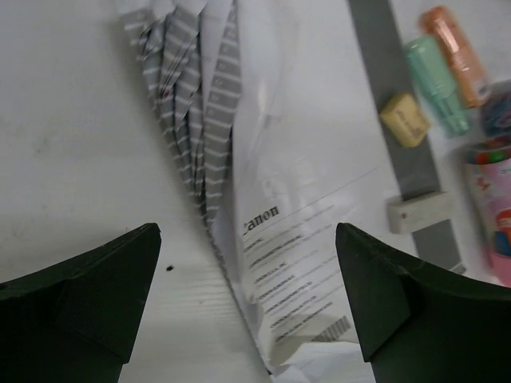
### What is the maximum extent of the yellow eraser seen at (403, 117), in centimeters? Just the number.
4

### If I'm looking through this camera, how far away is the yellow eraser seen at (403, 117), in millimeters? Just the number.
220

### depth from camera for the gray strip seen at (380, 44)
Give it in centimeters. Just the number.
23

